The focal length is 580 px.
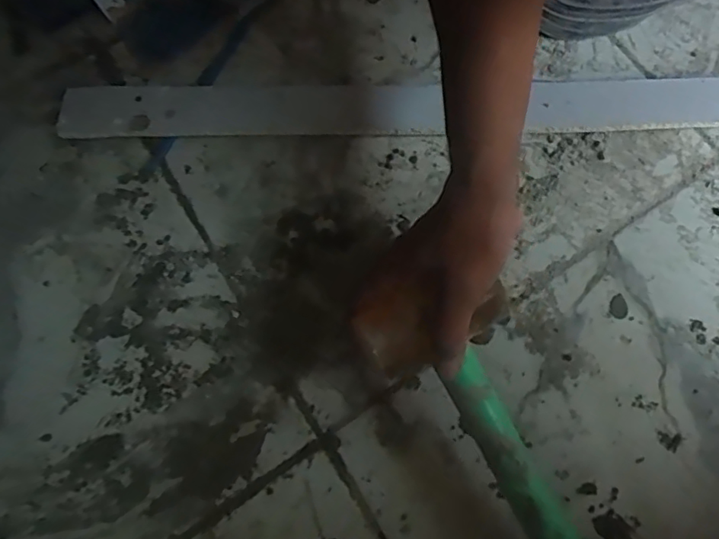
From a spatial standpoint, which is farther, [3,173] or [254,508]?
[3,173]

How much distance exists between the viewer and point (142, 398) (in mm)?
465

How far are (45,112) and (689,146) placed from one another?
0.572 metres

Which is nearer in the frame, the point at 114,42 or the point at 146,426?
the point at 146,426

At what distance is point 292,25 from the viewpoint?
536 mm

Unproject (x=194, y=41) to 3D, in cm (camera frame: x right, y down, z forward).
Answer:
(-15.6, -21.9, 56.0)

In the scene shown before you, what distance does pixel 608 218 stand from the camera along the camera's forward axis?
458mm

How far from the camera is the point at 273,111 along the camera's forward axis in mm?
512

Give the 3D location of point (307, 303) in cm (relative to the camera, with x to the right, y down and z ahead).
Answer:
(-3.9, 2.5, 46.6)

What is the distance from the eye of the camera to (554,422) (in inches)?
16.69

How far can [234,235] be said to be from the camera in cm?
48.9

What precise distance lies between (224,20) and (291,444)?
1.294 ft

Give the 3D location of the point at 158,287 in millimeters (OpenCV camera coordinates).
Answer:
(-155, 12, 485)

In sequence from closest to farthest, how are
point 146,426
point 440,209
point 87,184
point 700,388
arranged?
point 440,209 → point 700,388 → point 146,426 → point 87,184

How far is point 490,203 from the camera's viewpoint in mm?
335

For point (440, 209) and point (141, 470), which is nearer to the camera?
point (440, 209)

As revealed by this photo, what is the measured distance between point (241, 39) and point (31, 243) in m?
0.250

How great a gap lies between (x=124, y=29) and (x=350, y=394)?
1.291ft

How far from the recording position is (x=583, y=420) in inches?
16.60

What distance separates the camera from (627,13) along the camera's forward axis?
46.7cm

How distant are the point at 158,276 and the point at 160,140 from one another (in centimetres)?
11.8

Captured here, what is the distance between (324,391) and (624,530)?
9.09 inches

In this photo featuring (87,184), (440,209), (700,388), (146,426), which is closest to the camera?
(440,209)
